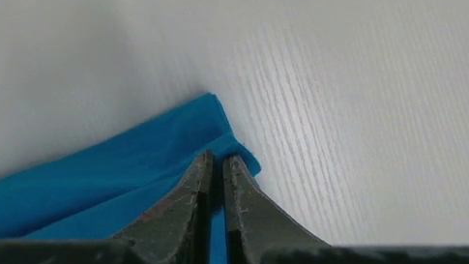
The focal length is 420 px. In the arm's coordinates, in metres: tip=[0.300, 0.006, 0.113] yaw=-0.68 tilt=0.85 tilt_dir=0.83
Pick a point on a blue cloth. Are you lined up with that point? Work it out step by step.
Blue cloth: at (73, 198)
Going straight down, the gripper lands at: (210, 135)
Offset right in the picture ≈ -0.075 m
Offset up in the picture ≈ -0.034 m
Picture right, in the arm's axes = (cos(yaw), sin(yaw)) = (cos(-0.68), sin(-0.68)) = (0.778, -0.629)
Picture up, in the arm's axes = (-sin(yaw), cos(yaw)) = (0.629, 0.778)
Move = offset right × picture right + offset up × picture up = -0.075 × (0.778, -0.629) + (-0.034) × (0.629, 0.778) = (-0.080, 0.021) m
Target = tip + move = (0.300, 0.006) + (-0.080, 0.021) = (0.220, 0.027) m
Length of the move = √((-0.080)² + 0.021²) = 0.083 m
Lined up (within 0.02 m)? 0.083 ≥ 0.02, so no
